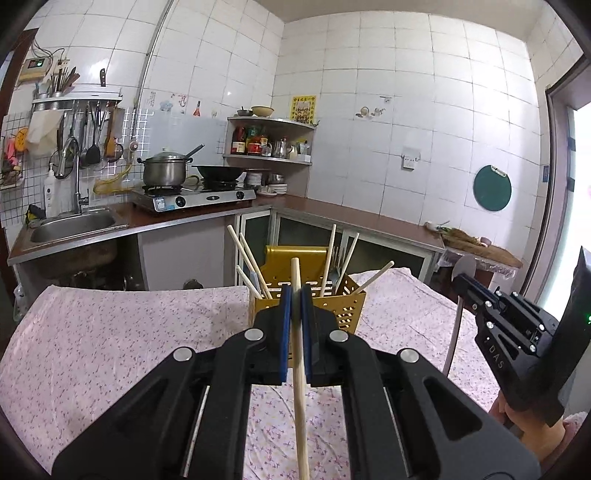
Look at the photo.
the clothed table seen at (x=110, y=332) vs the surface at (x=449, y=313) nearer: clothed table seen at (x=110, y=332)
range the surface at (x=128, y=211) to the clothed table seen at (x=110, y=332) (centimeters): 91
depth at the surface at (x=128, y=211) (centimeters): 93
